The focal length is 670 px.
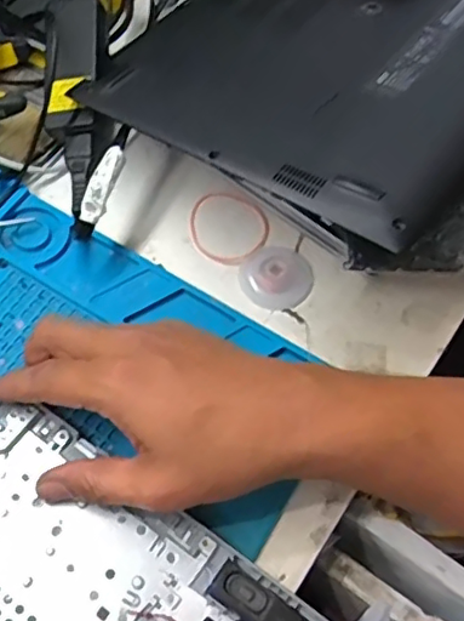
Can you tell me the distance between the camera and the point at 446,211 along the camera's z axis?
1.363ft

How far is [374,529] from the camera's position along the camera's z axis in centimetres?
39.3

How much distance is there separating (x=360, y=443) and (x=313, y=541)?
0.07m

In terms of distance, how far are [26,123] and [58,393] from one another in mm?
216

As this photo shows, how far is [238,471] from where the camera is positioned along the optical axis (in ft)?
1.02

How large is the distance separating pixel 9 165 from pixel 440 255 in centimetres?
27.7

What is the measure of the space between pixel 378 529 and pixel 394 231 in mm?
171

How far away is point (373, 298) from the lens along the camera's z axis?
17.16 inches

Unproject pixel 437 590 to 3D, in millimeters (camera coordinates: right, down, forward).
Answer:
(116, 159, 392)

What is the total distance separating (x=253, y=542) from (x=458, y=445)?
115 mm

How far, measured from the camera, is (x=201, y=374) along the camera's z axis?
317 millimetres

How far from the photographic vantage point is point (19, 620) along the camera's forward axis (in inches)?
12.65

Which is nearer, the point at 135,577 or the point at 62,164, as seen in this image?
the point at 135,577

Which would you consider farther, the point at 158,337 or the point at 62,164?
the point at 62,164

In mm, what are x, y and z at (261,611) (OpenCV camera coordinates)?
(14, 147, 327)

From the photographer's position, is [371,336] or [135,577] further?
[371,336]

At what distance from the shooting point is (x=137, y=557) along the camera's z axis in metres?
0.34

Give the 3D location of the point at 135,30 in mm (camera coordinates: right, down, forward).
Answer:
(-78, -222, 540)

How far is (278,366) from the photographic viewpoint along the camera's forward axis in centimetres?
33.4

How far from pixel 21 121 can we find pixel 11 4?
0.16m

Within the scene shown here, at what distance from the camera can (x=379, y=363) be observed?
1.354 ft
